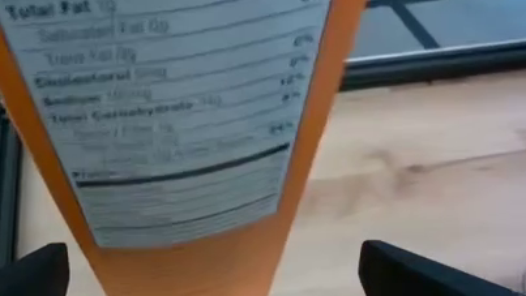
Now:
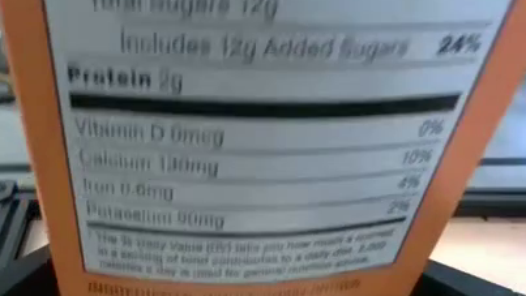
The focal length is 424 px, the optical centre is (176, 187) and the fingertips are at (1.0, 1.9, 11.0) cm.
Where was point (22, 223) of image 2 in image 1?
[15, 147]
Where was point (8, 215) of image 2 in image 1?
[1, 138]
